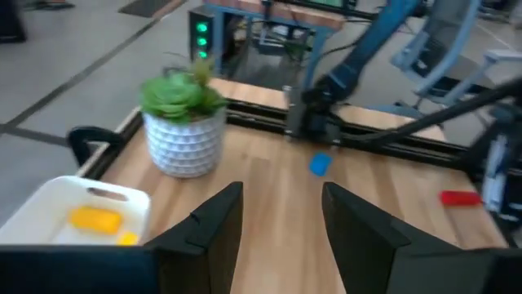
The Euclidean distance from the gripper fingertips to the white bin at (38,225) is 15.2 inches.
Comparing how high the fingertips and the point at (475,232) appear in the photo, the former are higher.
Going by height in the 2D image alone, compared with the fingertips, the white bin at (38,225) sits lower.
